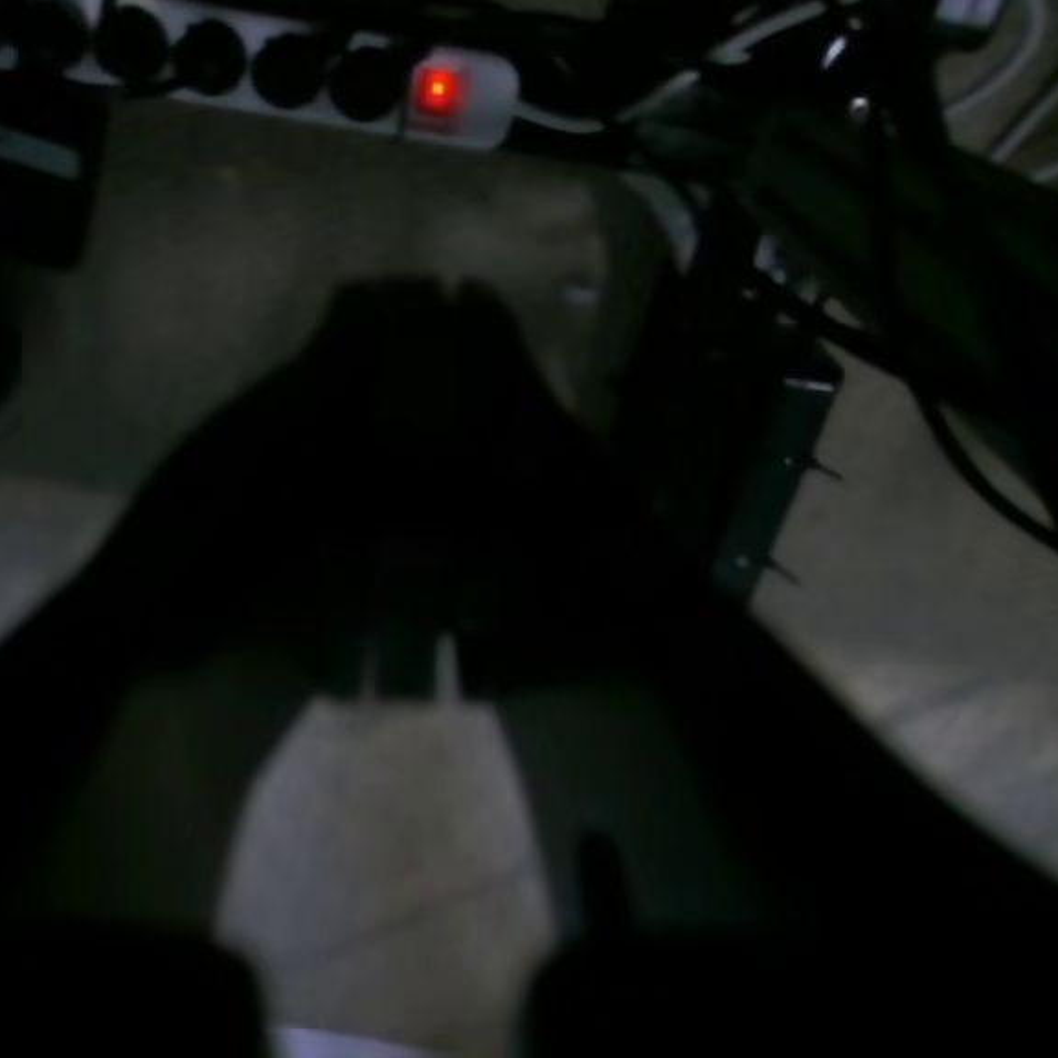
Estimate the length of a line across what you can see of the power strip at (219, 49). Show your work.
Physical span ≈ 4.9 cm
Edges: (210, 105), (227, 8)
Span in the image = √((227 − 210)² + (105 − 8)²) = 98 px
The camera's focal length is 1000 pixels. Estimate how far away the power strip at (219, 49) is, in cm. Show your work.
Depth = focal length × physical span ÷ span in the image = 1000 × 4.9 ÷ 98 = 50.0 cm
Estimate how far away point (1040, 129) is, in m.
0.61
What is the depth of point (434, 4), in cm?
59.5
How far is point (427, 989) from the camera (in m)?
0.93
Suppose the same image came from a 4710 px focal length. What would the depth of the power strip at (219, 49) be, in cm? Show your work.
Depth = focal length × physical span ÷ span in the image = 4710 × 4.9 ÷ 98 = 235.5 cm
